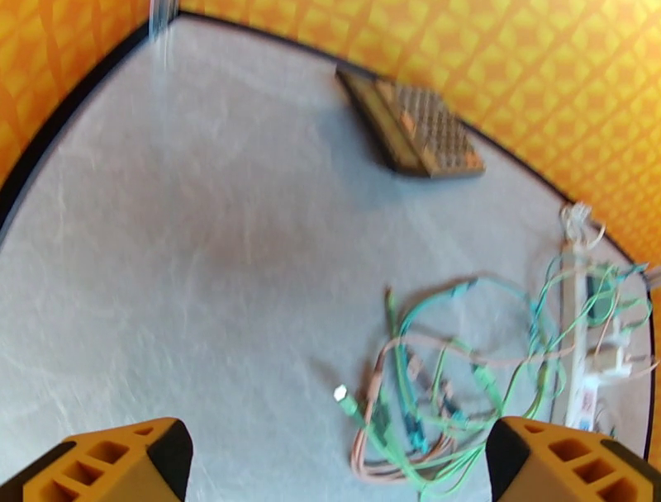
How far away does the point at <207, 375> sit from the point where this was shot? 9.2 inches.
depth of the point at <208, 371> 9.2 inches.
Checking: how far is the point at <281, 200> from my camera right now? 11.9 inches.
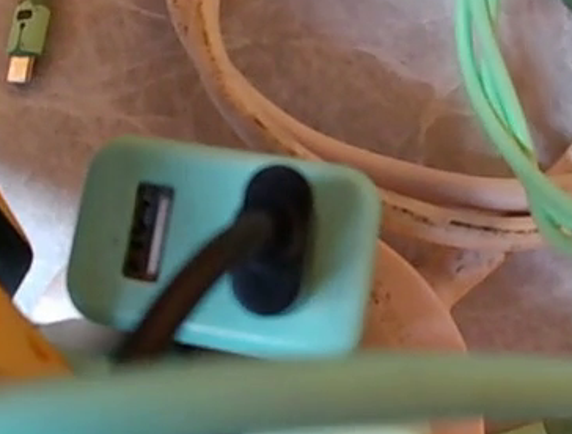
How far away does the point at <310, 16> sit from the point where this was shot? 6.4 inches.
depth of the point at <170, 154> 3.4 inches.
Checking: how far is the point at <442, 24> from my camera right now? 6.3 inches.
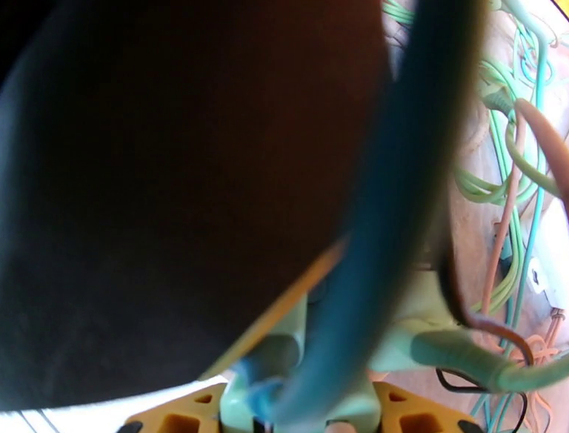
How far away does the point at <430, 311> sit from the point where this was shot? 2.7 inches.
depth of the point at <126, 412> 5.2 inches.
Checking: how far is the point at <462, 393> from my camera right now? 5.7 inches.
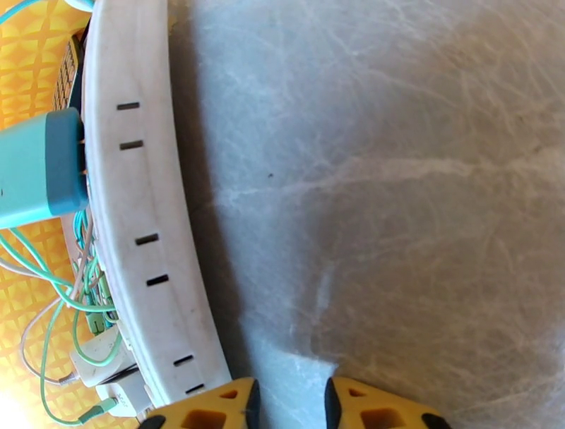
How far away does the point at <292, 334> sit from the point where this was shot? 3.8 inches.
depth of the point at <446, 97> 2.0 inches.
Checking: how far is the point at <392, 327> from my camera right now? 2.8 inches.
